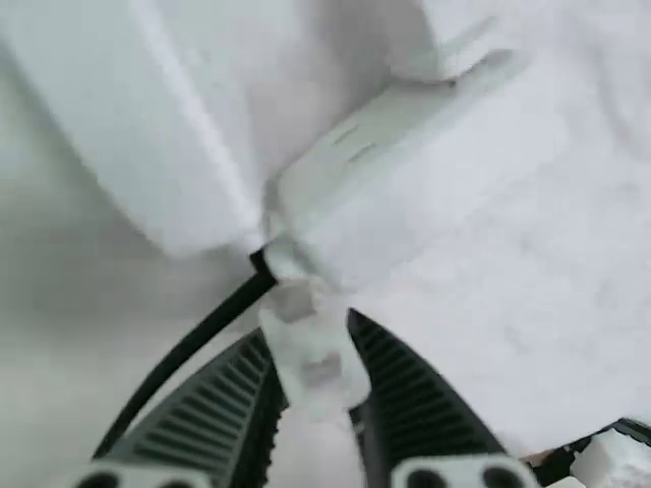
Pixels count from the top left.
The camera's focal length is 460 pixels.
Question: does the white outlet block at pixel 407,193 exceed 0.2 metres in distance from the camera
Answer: No.

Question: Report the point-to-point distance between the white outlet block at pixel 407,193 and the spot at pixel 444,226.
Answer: 0.015 metres.

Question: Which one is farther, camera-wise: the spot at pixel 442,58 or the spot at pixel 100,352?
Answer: The spot at pixel 100,352.

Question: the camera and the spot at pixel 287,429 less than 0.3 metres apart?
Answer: Yes.

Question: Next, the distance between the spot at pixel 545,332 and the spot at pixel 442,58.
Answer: 0.120 metres.

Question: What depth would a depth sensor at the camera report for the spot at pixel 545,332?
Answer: 0.169 metres.

